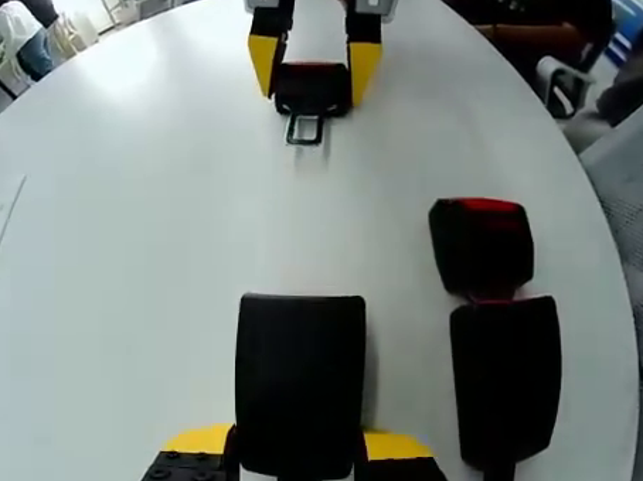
* **more distant of the point at (449, 372) / the point at (215, 184):** The point at (215, 184)
* **more distant of the point at (262, 377) / the point at (410, 54):** The point at (410, 54)
* **line length the point at (81, 170) to the point at (327, 152):** 23 cm
* **point-to-point distance the point at (215, 184)–the point at (262, 377):** 13 cm
* **camera-to-point at (81, 170) distance:** 21 cm
